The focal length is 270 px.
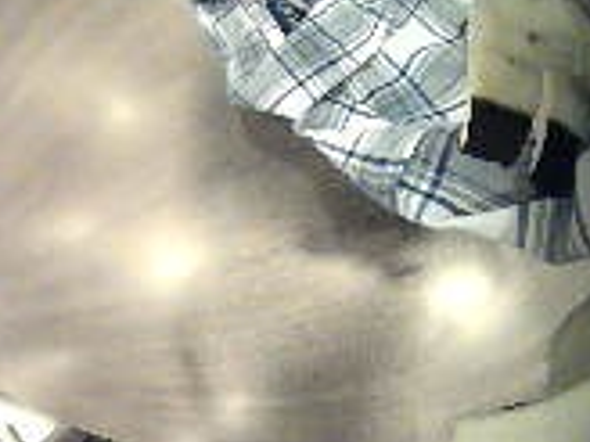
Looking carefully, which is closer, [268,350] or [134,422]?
[268,350]

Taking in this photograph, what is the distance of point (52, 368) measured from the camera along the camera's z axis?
0.854 feet

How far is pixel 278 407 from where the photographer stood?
226mm

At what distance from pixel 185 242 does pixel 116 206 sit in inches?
3.17

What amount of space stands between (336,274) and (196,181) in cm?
13.0

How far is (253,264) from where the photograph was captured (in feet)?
0.689

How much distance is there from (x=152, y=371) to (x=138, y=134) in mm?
250

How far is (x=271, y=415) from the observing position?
22.8cm

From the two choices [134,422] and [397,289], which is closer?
[397,289]

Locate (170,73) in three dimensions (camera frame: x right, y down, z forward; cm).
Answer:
(-9.3, -12.7, 19.4)

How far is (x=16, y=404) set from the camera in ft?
2.720

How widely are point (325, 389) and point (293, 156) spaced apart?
194mm

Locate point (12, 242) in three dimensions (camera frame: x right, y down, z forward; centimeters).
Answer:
(-38.8, 2.7, 23.6)

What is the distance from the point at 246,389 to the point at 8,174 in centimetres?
41.2

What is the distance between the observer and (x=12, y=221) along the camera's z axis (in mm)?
231

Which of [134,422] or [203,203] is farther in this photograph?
[134,422]

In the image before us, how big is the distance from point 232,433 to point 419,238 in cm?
25.7

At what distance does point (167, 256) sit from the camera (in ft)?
0.708

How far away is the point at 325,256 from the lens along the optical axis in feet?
0.673

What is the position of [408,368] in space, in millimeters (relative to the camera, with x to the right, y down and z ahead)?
(102, 115, 211)

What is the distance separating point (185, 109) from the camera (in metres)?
0.197
